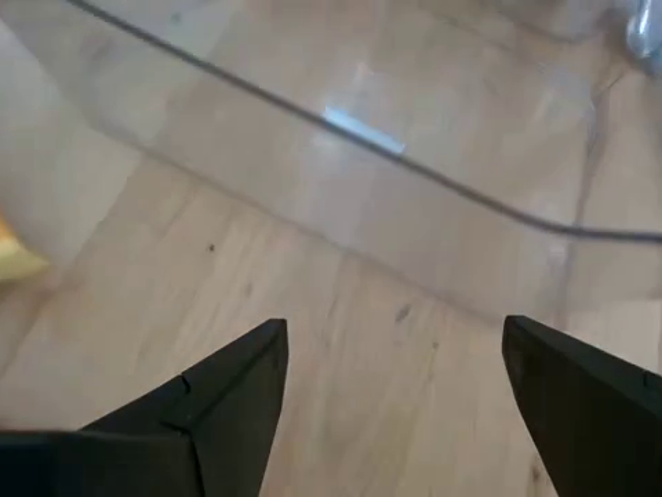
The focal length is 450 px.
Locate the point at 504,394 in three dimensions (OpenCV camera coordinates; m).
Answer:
(0.071, 0.059, 0.178)

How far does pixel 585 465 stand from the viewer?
0.073 meters

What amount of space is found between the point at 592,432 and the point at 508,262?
0.452ft

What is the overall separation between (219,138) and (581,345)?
0.559 feet

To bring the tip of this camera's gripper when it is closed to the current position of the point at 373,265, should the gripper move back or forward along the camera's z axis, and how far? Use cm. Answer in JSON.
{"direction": "forward", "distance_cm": 8.3}

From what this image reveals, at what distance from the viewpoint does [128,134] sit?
0.199m

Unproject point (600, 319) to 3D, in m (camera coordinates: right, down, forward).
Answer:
(0.123, 0.032, 0.197)

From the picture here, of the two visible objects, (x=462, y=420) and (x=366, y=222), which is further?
(x=366, y=222)

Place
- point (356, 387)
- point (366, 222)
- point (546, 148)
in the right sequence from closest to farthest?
point (356, 387) → point (366, 222) → point (546, 148)

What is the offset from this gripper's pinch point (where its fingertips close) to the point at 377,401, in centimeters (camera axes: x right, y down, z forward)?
(0.3, 3.8, 6.1)

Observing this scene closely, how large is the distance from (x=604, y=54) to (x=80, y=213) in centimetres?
29.7

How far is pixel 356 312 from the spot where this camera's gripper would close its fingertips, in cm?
7.4

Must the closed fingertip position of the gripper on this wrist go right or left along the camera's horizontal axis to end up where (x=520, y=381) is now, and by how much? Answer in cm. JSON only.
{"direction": "right", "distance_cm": 2.6}

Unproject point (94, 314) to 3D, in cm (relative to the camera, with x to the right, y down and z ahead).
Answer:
(-8.7, 2.4, 16.8)

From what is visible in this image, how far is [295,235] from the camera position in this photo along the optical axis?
19.2 cm

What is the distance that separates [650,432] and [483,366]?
12.6cm

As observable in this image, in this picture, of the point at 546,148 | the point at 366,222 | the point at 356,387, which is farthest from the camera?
the point at 546,148

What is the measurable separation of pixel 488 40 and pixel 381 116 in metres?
0.092

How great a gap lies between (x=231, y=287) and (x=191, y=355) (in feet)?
0.097

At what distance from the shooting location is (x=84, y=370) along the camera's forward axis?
16.0cm

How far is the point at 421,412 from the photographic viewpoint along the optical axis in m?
0.171

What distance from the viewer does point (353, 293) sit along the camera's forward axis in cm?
18.5

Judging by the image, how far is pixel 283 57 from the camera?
227 mm

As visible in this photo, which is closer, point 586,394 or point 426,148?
point 586,394

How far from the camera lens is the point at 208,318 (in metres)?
0.173

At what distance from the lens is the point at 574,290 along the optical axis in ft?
0.658

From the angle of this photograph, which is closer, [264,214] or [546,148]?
[264,214]
